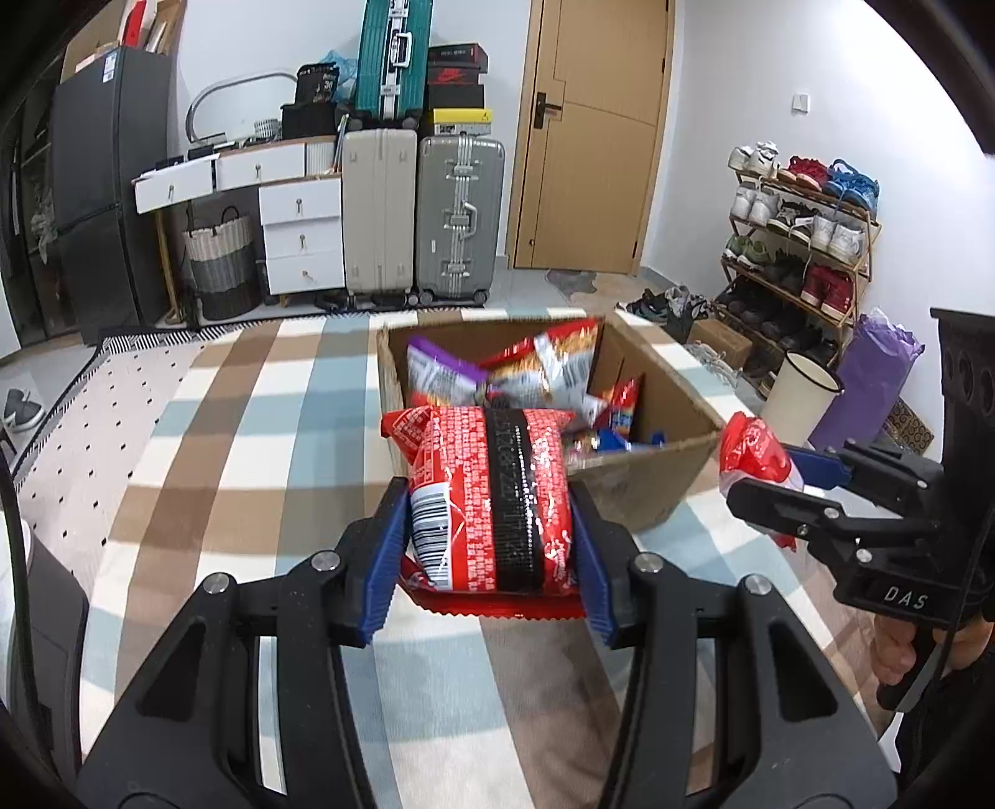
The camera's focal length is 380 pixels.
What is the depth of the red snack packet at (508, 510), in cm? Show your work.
True span ~ 4.6 cm
Endpoints: (412, 516), (569, 507)
Span in the image = sqrt((569 - 412)**2 + (516 - 507)**2) = 157 px
Depth = focal length * true span / span in the image = 380 * 4.6 / 157 = 11.1 cm
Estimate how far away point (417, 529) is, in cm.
10.5
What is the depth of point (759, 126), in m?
1.565
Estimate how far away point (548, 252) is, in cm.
280.2
